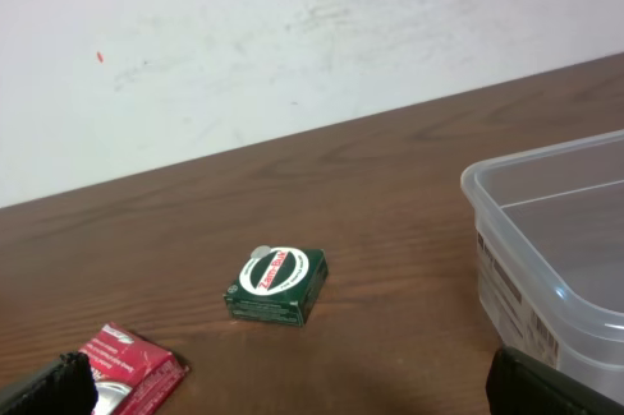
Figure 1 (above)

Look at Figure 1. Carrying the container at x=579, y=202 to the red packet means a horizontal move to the left in the frame.
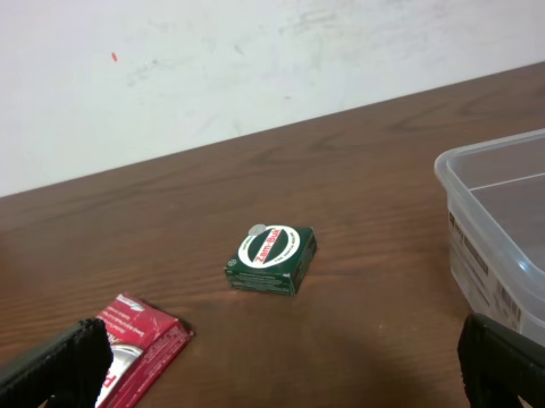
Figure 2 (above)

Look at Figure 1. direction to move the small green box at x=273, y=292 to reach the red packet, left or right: left
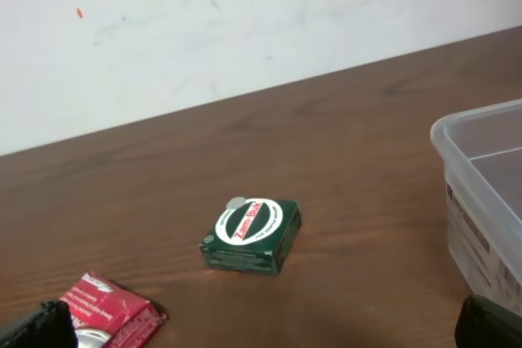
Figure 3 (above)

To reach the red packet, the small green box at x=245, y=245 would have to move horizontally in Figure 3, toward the left.
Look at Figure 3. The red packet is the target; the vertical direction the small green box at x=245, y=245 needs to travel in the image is down.
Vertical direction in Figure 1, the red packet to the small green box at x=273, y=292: up.
